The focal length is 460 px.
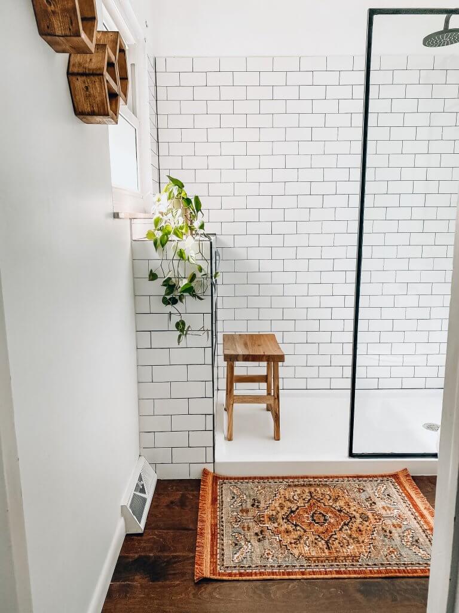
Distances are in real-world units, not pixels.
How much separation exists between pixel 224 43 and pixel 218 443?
8.51 feet

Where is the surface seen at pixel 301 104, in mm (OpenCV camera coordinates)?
(496, -1389, 3143)

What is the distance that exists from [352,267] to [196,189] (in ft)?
4.14

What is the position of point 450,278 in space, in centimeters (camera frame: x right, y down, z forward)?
(117, -15, 242)

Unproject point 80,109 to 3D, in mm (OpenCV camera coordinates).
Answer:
(-458, -603, 1402)

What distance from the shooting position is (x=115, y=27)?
226 centimetres

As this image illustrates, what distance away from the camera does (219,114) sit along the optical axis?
124 inches

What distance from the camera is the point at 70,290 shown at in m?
1.36

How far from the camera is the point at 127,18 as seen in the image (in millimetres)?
2328

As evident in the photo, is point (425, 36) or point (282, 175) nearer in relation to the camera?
point (425, 36)

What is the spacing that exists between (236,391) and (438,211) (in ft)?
6.18

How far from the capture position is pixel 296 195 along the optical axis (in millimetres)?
3248

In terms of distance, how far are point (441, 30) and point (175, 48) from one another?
1705 mm

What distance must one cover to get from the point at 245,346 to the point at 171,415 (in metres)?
0.59

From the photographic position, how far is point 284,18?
3.04 meters

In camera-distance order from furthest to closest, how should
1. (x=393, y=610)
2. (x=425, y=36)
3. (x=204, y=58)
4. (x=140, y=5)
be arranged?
(x=204, y=58) → (x=140, y=5) → (x=425, y=36) → (x=393, y=610)

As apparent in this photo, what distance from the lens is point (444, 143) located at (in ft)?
7.30

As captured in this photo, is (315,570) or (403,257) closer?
(315,570)

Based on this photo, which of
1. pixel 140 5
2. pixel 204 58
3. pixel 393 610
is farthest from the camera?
pixel 204 58

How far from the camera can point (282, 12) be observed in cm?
303

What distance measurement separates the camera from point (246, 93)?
3127mm

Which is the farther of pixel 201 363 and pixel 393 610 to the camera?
pixel 201 363

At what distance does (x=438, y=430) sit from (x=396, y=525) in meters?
0.65
